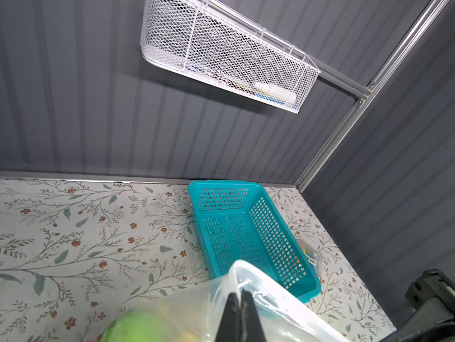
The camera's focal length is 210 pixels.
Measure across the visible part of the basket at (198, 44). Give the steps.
Actual span ≈ 42.5 cm
Opposite edges: (143, 18), (316, 78)
Span in the image = sqrt((316 - 143)^2 + (78 - 18)^2) = 183 px
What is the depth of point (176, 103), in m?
0.555
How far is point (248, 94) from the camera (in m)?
0.483
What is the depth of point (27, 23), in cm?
36.5
